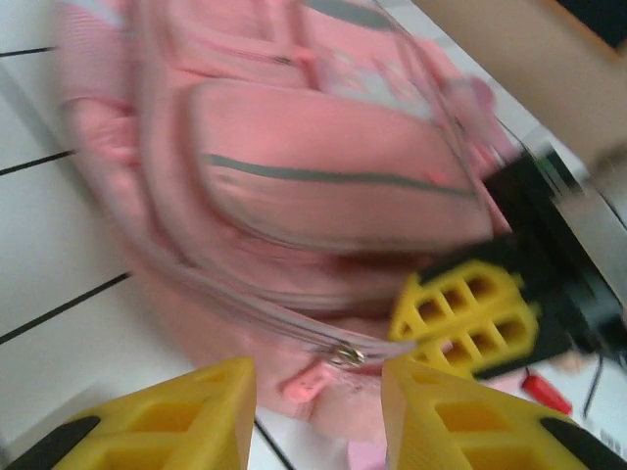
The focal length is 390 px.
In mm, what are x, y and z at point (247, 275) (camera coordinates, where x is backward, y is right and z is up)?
(-201, -33, -20)

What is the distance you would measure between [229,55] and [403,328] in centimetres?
24.0

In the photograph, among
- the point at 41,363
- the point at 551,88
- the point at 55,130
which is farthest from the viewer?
the point at 551,88

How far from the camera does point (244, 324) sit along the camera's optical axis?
17.3cm

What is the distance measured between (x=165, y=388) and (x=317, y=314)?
0.127 metres

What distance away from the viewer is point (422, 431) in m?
0.065

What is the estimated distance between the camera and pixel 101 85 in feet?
0.799

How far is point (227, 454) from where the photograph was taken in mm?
70

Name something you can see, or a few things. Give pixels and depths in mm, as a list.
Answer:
- bag (323,176): 249 mm

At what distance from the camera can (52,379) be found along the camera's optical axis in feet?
0.648

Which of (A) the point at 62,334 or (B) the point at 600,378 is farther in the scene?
(B) the point at 600,378

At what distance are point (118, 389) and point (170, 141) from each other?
142 millimetres

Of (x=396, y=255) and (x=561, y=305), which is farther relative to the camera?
(x=396, y=255)

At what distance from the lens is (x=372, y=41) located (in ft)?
1.280

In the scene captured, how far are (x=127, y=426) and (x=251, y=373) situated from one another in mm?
32

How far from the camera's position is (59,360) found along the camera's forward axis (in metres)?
0.203

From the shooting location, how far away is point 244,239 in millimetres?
215

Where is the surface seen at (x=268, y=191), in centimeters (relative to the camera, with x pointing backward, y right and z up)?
(-23.2, -2.6, 2.7)
